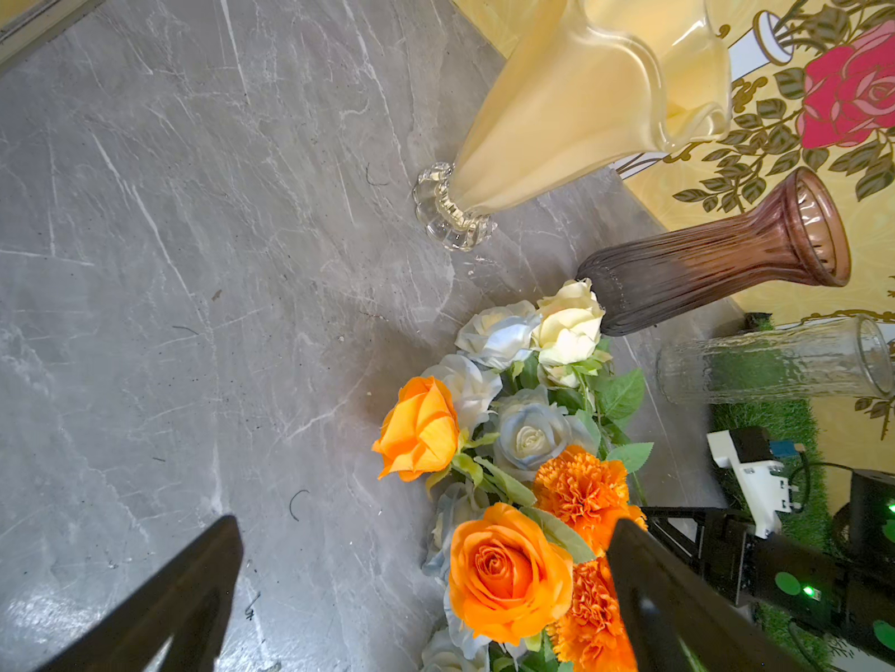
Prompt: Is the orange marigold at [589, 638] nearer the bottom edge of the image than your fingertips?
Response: Yes.

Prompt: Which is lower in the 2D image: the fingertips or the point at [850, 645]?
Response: The point at [850, 645].

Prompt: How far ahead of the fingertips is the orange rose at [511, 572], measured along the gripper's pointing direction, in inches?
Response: About 3 inches.

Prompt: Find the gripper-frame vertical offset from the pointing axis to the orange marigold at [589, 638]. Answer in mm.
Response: Down by 180 millimetres.

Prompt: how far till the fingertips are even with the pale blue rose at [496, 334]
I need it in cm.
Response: About 23 centimetres.

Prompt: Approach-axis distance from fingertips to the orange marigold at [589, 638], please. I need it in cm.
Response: About 6 centimetres.

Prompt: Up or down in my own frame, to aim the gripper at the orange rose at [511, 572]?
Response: Down.

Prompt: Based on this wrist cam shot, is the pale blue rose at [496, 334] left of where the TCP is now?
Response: No.

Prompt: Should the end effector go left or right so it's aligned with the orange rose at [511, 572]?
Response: Right.

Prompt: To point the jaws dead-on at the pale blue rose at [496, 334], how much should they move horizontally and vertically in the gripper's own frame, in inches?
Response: Right by 3 inches, down by 3 inches.

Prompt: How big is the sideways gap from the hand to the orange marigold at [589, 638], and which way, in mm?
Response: Right by 106 millimetres.

